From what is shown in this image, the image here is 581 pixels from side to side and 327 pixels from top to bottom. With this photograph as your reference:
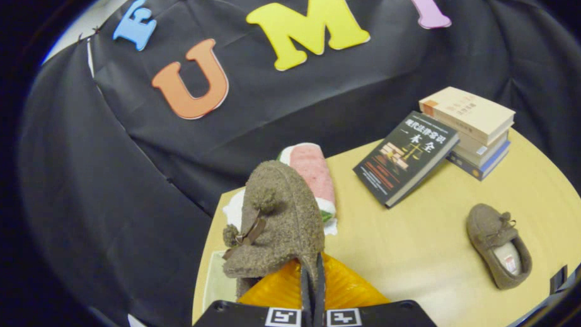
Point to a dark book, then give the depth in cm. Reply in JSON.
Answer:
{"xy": [406, 157], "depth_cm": 44.5}

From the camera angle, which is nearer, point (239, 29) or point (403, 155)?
point (403, 155)

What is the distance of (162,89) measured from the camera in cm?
67.6

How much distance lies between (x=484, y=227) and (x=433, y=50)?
0.717 meters

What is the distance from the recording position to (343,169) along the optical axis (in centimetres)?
65.5

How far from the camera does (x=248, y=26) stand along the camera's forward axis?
1.752ft

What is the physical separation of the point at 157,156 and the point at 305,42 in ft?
2.834

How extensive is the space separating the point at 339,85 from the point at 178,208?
97.9cm

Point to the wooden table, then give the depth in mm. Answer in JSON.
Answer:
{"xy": [416, 250], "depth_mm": 320}

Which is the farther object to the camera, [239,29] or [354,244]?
[239,29]

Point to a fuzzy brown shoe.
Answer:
(275, 222)

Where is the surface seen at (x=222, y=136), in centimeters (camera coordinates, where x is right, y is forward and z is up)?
(-28.2, 79.2, 12.5)

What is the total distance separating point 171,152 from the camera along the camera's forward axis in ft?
2.767

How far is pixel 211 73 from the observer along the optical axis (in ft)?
2.117

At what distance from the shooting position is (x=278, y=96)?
2.253 ft

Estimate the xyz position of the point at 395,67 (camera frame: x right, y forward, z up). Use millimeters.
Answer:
(358, 576, 399)

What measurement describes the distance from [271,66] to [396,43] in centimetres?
45.6

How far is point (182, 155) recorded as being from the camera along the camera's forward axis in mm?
851

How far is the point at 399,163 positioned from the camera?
452 millimetres

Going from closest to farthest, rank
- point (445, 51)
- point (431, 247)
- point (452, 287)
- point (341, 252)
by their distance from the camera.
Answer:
point (452, 287) < point (431, 247) < point (341, 252) < point (445, 51)
